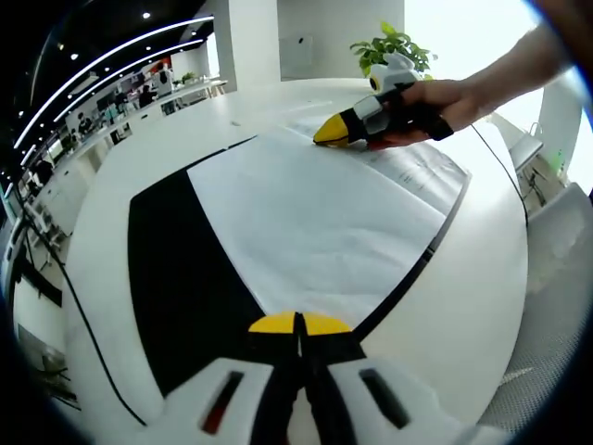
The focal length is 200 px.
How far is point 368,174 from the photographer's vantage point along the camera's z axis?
214mm

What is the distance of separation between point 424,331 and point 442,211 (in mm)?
128

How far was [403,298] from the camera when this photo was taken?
0.412 ft

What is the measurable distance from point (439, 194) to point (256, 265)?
215 millimetres

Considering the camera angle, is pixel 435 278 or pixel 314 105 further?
pixel 314 105

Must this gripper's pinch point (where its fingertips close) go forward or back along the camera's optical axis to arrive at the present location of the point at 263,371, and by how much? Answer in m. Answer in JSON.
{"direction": "back", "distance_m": 0.060}

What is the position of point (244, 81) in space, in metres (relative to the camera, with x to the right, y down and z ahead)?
(-0.761, -1.954, 2.114)

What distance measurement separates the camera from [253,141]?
0.30m

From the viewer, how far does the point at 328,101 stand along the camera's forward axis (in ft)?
1.66

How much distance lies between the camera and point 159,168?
284 mm

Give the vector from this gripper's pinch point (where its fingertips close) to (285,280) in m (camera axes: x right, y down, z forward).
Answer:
(-0.013, -0.015, 0.025)

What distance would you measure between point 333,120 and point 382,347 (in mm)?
238

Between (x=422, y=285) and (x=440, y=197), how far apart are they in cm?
11.5

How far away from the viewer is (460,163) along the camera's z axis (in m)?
0.27

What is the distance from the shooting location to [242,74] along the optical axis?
2.03m

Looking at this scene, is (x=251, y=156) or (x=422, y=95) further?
(x=251, y=156)

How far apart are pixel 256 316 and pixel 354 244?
0.313 feet

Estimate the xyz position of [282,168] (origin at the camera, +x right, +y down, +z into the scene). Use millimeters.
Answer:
(-21, -67, 237)

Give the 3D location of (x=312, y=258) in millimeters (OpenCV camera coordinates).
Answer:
(11, 28, 152)

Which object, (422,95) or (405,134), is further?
(405,134)

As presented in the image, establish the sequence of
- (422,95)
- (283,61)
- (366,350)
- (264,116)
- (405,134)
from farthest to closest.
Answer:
(283,61) > (264,116) > (405,134) > (422,95) > (366,350)

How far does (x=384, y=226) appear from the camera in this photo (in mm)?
165

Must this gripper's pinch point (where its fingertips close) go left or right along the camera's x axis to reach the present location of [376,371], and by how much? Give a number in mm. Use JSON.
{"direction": "right", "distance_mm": 24}

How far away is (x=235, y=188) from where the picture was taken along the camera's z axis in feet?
0.71

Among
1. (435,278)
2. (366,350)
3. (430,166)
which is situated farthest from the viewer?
(430,166)

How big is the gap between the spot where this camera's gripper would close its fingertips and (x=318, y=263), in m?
0.04

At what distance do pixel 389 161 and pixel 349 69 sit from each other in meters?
2.83
